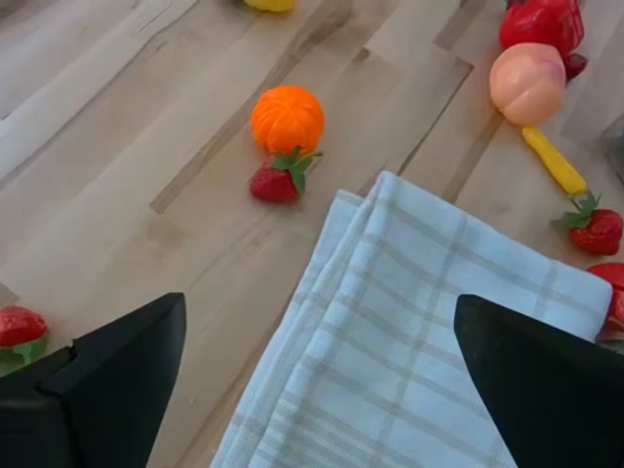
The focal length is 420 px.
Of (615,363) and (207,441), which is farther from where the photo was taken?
(207,441)

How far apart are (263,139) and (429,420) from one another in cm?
20.6

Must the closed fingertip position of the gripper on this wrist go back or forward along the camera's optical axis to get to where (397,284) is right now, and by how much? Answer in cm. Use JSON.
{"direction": "forward", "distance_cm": 14.8}

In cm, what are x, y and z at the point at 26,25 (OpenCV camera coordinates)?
(-23.6, -17.3, 33.1)

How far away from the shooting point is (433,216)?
0.895ft

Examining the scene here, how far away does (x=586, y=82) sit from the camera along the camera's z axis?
1.265 ft

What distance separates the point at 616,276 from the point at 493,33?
0.242 metres

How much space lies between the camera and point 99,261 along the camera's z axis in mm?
268

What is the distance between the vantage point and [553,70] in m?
0.327

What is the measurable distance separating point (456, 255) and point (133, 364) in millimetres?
232

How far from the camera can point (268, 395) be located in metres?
0.228

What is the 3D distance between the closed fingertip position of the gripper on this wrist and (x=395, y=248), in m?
0.159

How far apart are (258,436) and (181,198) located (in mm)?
164

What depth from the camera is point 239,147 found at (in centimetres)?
31.4

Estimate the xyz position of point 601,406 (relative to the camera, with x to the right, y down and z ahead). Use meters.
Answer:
(0.044, 0.026, 0.067)

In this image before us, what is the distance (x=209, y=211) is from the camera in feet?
0.958

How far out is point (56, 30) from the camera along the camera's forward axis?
0.333m

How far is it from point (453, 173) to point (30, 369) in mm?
316

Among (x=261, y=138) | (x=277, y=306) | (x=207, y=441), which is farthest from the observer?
(x=261, y=138)

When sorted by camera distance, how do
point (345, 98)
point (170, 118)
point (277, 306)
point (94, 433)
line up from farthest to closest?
point (345, 98), point (170, 118), point (277, 306), point (94, 433)

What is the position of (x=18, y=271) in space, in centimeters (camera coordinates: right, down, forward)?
(-19.0, 2.4, 25.9)

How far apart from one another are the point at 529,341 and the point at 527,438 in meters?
0.019

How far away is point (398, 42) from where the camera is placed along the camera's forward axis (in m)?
0.375

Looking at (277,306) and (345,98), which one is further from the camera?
(345,98)

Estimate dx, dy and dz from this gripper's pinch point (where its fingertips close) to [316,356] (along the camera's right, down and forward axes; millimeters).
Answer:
(-1, 48, 123)

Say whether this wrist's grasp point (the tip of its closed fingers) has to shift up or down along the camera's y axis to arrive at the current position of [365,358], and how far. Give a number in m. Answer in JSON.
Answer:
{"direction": "down", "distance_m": 0.051}

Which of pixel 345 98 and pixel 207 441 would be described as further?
pixel 345 98
